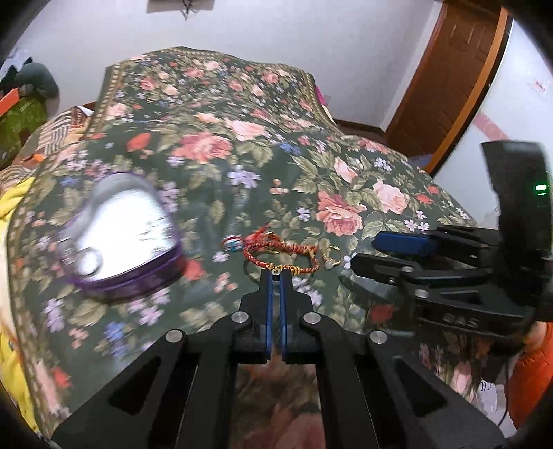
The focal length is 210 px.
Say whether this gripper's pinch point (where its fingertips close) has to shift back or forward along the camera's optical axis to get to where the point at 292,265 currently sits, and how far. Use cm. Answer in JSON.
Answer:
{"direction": "forward", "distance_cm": 3.9}

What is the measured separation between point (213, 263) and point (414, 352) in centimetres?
17.9

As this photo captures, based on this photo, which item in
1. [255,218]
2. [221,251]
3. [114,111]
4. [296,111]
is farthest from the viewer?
[296,111]

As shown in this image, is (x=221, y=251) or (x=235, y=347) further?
(x=221, y=251)

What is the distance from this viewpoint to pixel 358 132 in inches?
74.30

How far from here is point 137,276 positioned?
4.13 inches

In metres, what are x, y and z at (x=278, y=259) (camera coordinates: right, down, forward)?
(0.001, 0.031, 0.172)

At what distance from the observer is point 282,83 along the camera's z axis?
2.006 ft

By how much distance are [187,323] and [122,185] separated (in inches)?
4.75

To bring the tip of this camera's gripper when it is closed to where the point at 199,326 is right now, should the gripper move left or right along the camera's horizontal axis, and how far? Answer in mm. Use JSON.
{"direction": "left", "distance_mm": 50}

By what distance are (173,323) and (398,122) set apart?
7.455 feet

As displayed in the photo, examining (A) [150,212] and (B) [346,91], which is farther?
(B) [346,91]

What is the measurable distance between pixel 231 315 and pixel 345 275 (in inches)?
4.90

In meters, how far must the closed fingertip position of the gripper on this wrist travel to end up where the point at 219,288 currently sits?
0.04

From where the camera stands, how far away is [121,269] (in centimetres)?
10.5

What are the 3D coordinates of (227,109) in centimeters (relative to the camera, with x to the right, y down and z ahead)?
(-8.9, -20.2, 33.5)

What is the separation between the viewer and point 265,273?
111mm

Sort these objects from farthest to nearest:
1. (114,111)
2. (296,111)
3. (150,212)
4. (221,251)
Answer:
(296,111) → (114,111) → (221,251) → (150,212)

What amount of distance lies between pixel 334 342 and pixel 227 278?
10.2 cm

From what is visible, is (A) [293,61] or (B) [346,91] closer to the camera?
(A) [293,61]

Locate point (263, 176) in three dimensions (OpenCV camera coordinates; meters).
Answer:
(-0.013, -0.043, 0.197)

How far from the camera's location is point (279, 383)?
0.11 metres

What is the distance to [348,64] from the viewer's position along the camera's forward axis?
1.30 m

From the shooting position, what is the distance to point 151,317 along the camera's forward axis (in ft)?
0.37

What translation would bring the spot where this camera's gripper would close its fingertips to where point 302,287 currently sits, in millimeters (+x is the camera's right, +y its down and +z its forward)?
(20, 16, 29)

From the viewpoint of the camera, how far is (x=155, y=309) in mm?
117

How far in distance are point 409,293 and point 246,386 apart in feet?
0.36
